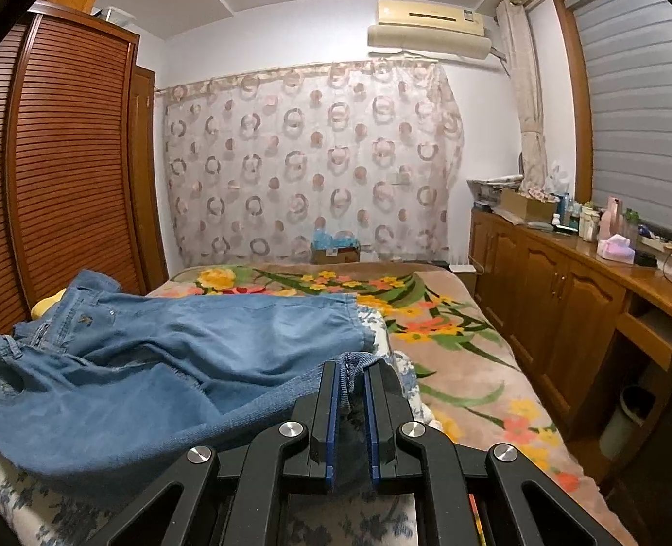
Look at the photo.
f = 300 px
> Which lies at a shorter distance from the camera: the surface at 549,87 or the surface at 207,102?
the surface at 549,87
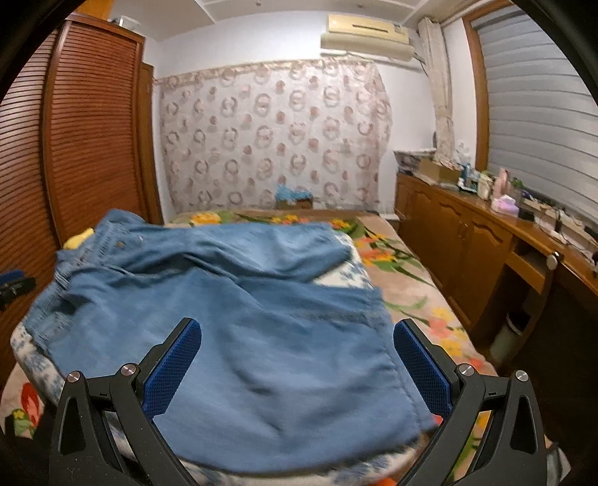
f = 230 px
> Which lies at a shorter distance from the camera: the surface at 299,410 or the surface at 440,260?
the surface at 299,410
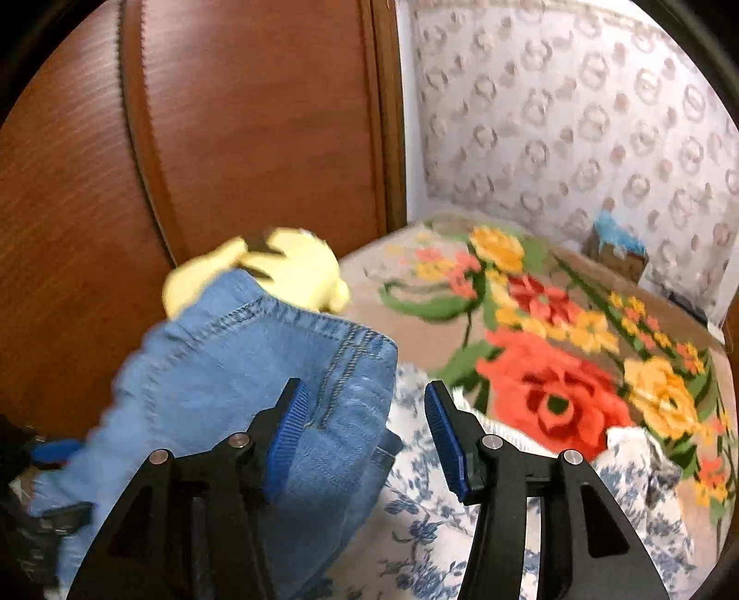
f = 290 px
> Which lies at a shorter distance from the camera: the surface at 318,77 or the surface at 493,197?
the surface at 318,77
